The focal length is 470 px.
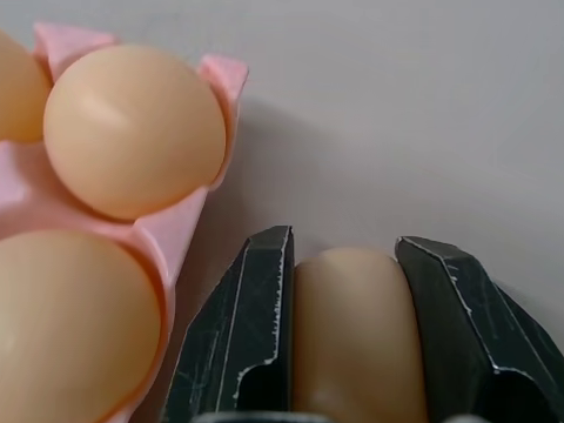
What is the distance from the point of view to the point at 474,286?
69 millimetres

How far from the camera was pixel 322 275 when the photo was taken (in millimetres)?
84

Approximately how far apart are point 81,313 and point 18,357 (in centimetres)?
1.1

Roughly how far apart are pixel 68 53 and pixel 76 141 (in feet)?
0.130

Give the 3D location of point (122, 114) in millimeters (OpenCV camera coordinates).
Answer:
(-31, -19, 94)

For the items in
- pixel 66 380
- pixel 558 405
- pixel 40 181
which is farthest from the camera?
pixel 40 181

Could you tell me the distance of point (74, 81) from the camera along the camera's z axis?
0.319 ft

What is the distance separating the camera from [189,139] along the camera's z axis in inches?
3.99

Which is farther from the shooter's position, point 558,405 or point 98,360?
point 98,360

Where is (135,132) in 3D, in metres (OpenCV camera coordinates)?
(-0.029, -0.016, 0.095)

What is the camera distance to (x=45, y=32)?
12.5 centimetres

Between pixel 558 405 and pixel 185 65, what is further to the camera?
pixel 185 65

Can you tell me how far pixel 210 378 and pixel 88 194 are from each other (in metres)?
0.057

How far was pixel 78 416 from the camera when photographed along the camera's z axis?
0.263 feet

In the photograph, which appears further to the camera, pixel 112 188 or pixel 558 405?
pixel 112 188

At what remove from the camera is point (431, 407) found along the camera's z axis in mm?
73

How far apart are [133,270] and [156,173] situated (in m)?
0.021

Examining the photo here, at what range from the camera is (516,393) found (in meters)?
0.058

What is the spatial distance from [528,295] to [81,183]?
104mm

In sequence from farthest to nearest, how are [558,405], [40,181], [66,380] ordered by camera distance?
[40,181] > [66,380] > [558,405]

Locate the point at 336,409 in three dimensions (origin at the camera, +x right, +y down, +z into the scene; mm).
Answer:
(9, 31, 72)

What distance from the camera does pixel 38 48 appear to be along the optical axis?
0.412 feet

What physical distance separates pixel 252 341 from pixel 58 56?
0.097 metres
